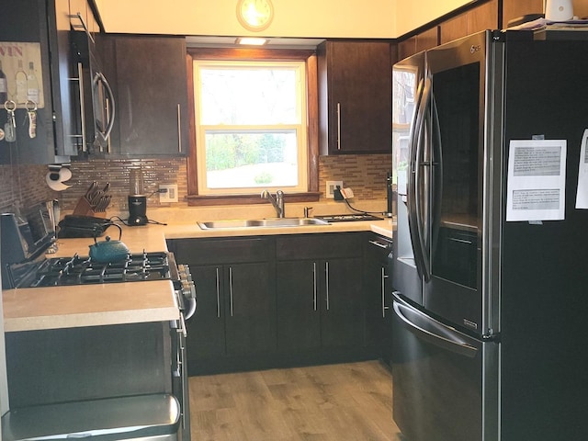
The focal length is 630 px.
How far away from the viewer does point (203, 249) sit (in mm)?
3619

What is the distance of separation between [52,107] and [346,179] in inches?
109

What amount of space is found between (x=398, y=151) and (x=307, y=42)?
1.81 m

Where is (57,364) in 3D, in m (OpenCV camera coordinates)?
(-0.70, 0.43, 1.86)

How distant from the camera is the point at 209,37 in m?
3.92

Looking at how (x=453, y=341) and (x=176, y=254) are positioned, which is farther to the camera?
(x=176, y=254)

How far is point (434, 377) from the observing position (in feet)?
7.84

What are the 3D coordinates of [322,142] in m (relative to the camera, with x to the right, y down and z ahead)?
(0.19, -0.52, 4.20)

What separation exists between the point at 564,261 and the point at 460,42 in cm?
80

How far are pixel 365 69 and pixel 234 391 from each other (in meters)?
2.14

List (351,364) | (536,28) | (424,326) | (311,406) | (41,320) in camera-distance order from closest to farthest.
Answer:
(41,320) → (536,28) → (424,326) → (311,406) → (351,364)

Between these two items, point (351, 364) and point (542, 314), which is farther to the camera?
point (351, 364)

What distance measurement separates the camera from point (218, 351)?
370 cm

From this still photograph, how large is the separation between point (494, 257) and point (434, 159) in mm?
440

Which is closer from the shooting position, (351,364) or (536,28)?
(536,28)

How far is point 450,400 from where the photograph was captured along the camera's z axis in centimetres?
228

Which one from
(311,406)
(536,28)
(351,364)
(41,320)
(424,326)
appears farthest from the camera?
(351,364)

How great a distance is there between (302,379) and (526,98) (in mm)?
2184

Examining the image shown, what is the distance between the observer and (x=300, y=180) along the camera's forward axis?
439 centimetres

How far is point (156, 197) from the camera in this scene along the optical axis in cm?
416

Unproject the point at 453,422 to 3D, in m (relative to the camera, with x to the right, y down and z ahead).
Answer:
(0.57, 0.73, 2.27)

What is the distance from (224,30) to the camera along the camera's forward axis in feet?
12.8

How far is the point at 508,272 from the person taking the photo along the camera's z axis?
80.6 inches
